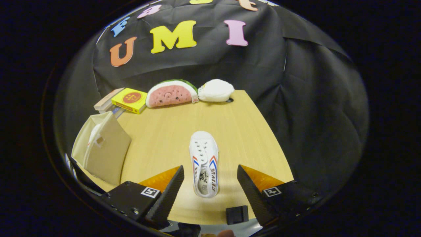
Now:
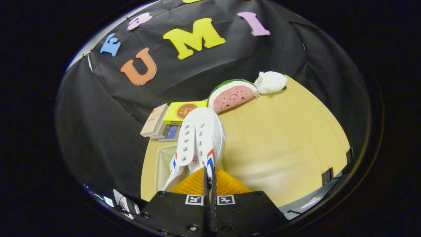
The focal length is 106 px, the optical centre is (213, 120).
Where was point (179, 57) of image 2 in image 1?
[152, 51]
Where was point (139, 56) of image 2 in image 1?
[127, 42]
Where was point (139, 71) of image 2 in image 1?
[119, 55]
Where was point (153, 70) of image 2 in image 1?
[128, 57]
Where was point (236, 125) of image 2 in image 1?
[154, 121]
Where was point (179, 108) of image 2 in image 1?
[127, 93]
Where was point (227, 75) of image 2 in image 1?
[184, 78]
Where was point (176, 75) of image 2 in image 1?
[143, 66]
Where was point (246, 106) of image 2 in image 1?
[180, 108]
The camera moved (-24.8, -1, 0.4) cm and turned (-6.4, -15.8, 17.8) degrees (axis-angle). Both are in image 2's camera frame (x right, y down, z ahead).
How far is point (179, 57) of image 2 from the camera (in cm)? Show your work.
Match in image 1: (152, 51)
Lens distortion: too large to triangulate
Depth by eye ~ 60.7 cm
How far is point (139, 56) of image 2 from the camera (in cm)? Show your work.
Match in image 1: (127, 42)
Lens distortion: too large to triangulate
Depth by eye ~ 51.9 cm
